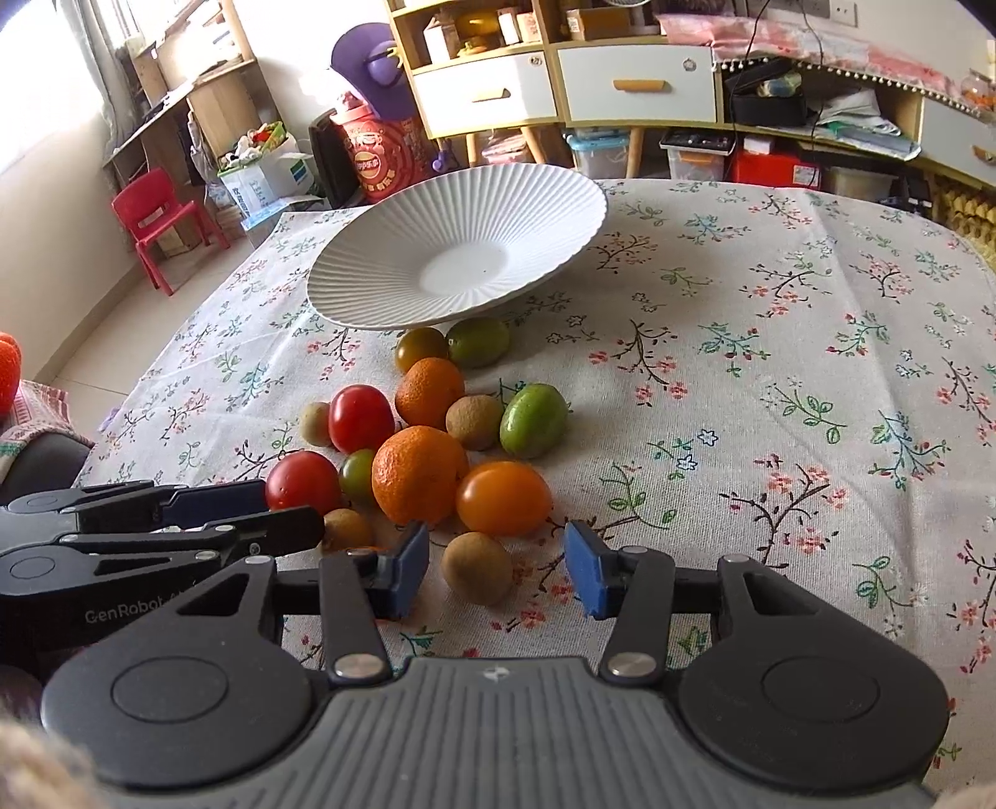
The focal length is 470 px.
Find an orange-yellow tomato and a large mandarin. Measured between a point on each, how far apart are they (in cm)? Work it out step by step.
Orange-yellow tomato: at (505, 498), depth ≈ 17.4 cm
Large mandarin: at (421, 475), depth ≈ 18.0 cm
Gap across the image ≈ 3.4 cm
Depth gap = 18.0 - 17.4 = 0.6 cm
Distance = sqrt(gap across the image^2 + depth gap^2) = sqrt(3.4^2 + 0.6^2) = 3.5 cm
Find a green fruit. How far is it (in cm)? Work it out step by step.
Position in the image: (534, 420)
Edges: (503, 414), (566, 430)
Apparent span = sqrt((566 - 503)^2 + (430 - 414)^2) = 65 px
True span ≈ 2.8 cm
Depth = focal length * true span / apparent span = 470 * 2.8 / 65 = 20.2 cm
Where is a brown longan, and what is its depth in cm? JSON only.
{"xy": [477, 568], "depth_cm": 16.2}
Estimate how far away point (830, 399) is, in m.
0.18
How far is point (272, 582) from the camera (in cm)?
7.9
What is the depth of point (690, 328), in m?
0.23
